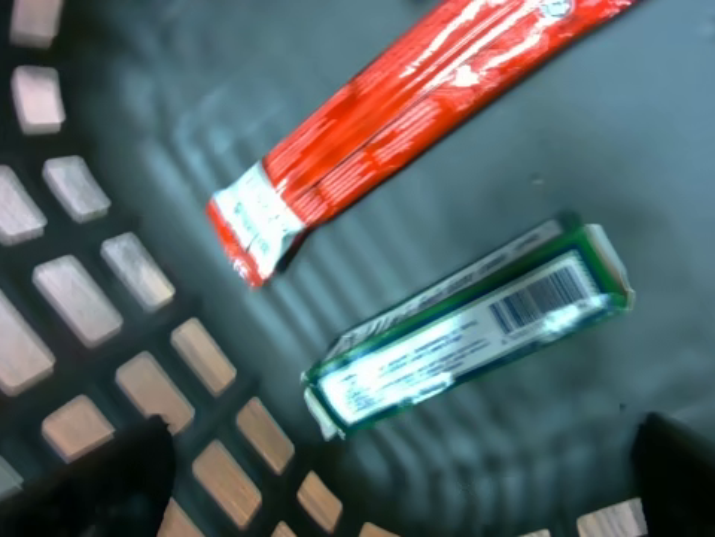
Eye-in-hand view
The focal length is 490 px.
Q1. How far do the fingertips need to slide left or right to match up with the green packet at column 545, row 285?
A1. right: 3.6 cm

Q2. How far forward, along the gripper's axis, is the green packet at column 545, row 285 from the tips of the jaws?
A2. around 3.8 cm

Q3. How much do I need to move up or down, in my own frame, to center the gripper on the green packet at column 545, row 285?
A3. up: 1.4 cm

